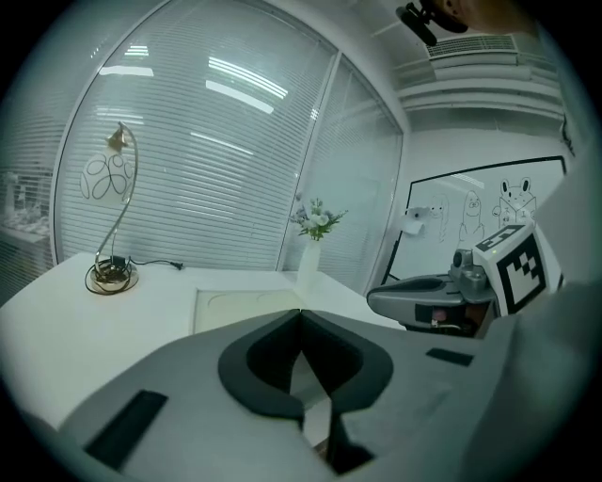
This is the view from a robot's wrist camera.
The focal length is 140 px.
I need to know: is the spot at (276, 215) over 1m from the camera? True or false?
false
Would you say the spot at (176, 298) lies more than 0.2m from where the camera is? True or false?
true
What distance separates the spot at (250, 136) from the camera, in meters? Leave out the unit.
0.49
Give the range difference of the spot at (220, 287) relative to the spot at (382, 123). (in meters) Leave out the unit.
-0.50
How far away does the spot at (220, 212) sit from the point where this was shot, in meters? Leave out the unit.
0.51
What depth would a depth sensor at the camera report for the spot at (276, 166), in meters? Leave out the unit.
0.58
